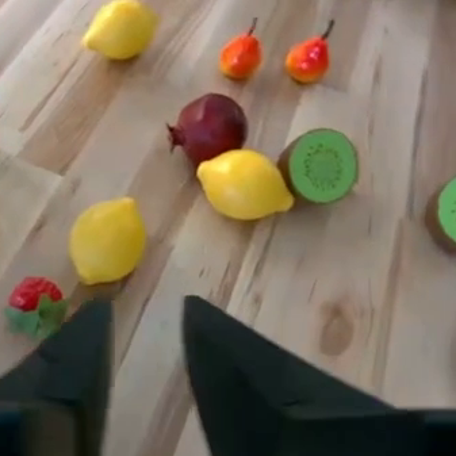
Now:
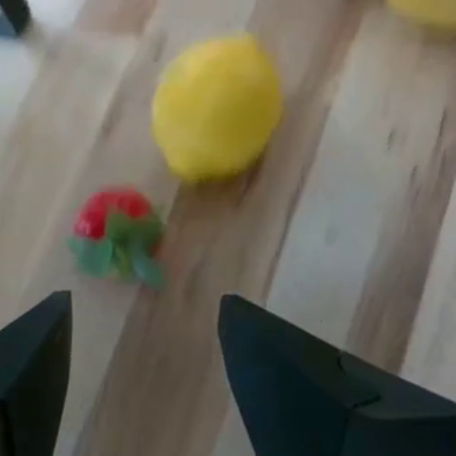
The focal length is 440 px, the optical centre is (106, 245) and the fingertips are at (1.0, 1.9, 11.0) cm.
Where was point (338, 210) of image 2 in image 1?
[169, 310]
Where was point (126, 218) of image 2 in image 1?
[49, 301]
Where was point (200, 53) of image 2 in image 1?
[104, 207]
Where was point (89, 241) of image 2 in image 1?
[20, 311]
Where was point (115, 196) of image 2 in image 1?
[43, 286]
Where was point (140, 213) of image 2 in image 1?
[56, 298]
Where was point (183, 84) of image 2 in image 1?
[92, 224]
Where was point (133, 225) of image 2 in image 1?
[52, 305]
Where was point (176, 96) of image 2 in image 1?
[87, 229]
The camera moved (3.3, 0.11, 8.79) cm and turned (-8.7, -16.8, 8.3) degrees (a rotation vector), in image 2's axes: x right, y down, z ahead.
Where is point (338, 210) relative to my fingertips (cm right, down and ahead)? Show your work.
Same point in image 1: (169, 310)
Lens distortion: small, but the shift is too small to rely on once the turn is undone
Depth by eye: about 14.5 cm
Right of the camera = (x - centre x) * depth / focal length = (338 - 106) * 14.5 / 440 = 7.6 cm
Down from the camera = (y - centre y) * depth / focal length = (210 - 245) * 14.5 / 440 = -1.2 cm
From the fingertips = (right, down, depth) - fingertips = (7.6, -1.2, 14.5) - (1.0, 1.9, 11.0) = (6.6, -3.1, 3.5) cm
Between the fingers? no
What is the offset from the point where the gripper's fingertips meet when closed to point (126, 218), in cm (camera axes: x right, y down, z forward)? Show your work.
Same point in image 1: (49, 301)
Lens distortion: small
Without the rotation = (49, 301) rotated by (8.7, 16.8, -8.3) degrees = (183, 232)
Shift in x = 183 - 126 = 57 px
Pixels from centre = 183 - 106 = 77 px
Depth = (focal length * move right - pixels from centre * move ahead) / shift = (440 * 3.3 - 77 * 8.79) / 57 = (1452 - 676.83) / 57 = 775.17 / 57 = 13.6 cm
Right of the camera = (x - centre x) * depth / focal length = (126 - 106) * 13.6 / 440 = 0.6 cm
Down from the camera = (y - centre y) * depth / focal length = (218 - 245) * 13.6 / 440 = -0.8 cm
From the fingertips = (right, down, depth) - fingertips = (0.6, -0.8, 13.6) - (1.0, 1.9, 11.0) = (-0.4, -2.7, 2.6) cm
Between the fingers? no
